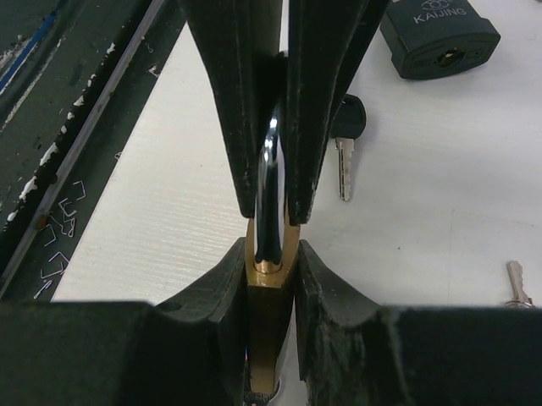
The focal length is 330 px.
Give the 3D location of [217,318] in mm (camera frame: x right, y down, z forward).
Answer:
(-12, 23, 67)

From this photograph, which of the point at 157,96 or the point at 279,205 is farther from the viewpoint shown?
the point at 157,96

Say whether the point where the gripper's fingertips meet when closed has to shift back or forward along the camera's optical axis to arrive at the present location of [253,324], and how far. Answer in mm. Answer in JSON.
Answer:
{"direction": "back", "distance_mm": 50}

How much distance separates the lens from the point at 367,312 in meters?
0.070

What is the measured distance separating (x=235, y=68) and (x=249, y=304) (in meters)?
0.065

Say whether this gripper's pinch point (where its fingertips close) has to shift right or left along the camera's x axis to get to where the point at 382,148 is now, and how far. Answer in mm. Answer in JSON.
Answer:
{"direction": "right", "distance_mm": 63}

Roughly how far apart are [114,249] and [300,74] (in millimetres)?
152

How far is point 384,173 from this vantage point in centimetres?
18.5

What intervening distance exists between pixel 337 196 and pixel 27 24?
265mm

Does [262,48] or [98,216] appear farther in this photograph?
[98,216]

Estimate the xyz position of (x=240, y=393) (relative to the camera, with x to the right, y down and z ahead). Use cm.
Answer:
(-1.1, 6.4, 11.3)

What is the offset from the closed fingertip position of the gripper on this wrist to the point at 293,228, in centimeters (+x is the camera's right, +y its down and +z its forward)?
(0.7, -1.2, -4.7)

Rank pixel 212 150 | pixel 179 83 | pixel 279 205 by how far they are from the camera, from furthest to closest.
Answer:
pixel 179 83, pixel 212 150, pixel 279 205

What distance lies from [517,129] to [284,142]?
184 millimetres

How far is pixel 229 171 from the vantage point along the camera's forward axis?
19.1cm

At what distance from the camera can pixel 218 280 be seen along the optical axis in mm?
96

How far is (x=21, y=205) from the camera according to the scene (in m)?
0.190

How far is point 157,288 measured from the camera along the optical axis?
16.5cm

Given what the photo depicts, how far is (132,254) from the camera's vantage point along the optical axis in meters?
0.174

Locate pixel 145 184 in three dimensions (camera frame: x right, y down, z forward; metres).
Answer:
(-0.074, -0.013, 0.191)

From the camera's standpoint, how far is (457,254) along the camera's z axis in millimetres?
164

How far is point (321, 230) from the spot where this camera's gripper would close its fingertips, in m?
0.035

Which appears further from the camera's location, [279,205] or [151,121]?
[151,121]

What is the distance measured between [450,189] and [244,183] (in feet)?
0.465

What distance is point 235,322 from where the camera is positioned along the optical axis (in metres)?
0.091

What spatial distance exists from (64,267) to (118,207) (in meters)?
0.048

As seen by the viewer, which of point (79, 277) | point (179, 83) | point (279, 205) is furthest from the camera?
point (179, 83)
